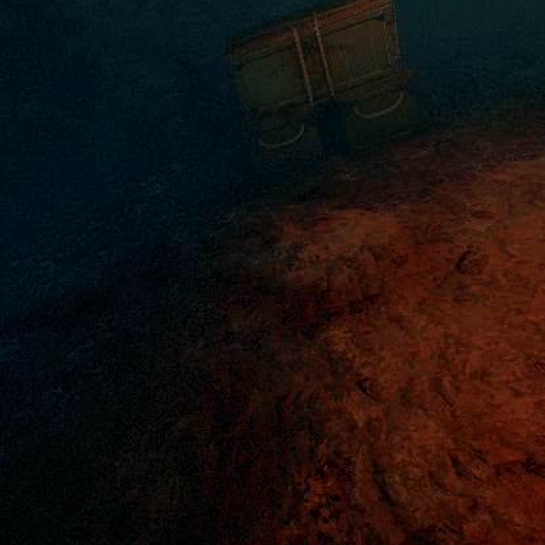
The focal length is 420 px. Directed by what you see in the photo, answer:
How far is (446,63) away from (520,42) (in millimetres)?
1142

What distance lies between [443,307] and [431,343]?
39 centimetres

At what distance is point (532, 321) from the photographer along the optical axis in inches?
114

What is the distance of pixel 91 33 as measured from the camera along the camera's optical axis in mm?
7634

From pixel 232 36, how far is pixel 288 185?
9.43 ft

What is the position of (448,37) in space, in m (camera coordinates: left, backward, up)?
(-3.21, -7.66, 4.33)

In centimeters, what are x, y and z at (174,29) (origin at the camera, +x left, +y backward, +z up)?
(199, -807, 495)

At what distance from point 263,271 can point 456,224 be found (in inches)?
71.6

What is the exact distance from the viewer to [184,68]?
7557 mm

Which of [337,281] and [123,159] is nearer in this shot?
[337,281]

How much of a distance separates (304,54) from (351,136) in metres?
1.23

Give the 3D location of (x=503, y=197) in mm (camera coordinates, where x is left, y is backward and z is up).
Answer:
(-2143, -4050, 720)

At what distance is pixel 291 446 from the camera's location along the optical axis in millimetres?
2604

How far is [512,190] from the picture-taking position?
411cm

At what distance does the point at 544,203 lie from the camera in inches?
149

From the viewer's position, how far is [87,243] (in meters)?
5.97

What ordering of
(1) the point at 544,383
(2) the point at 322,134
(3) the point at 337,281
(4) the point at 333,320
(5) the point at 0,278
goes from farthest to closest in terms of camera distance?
(2) the point at 322,134
(5) the point at 0,278
(3) the point at 337,281
(4) the point at 333,320
(1) the point at 544,383

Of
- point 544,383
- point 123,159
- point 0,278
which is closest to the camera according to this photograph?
point 544,383

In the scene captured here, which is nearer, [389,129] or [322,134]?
[389,129]

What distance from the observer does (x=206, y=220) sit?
5241 millimetres

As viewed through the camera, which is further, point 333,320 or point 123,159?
point 123,159

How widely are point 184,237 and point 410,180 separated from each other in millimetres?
2759

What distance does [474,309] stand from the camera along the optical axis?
3.09 metres
